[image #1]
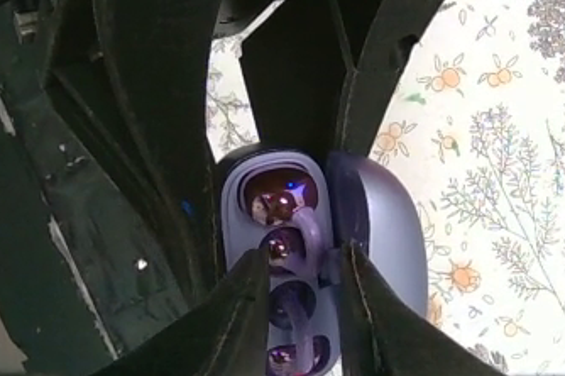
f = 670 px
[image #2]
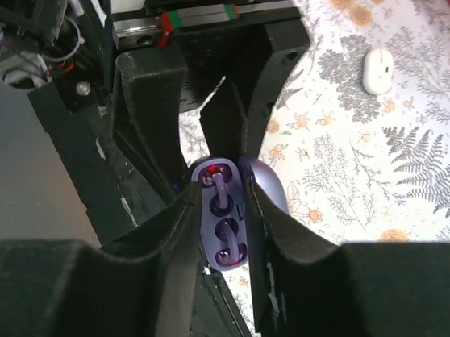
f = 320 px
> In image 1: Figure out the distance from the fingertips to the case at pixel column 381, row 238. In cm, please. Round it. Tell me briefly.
It measures 2 cm.
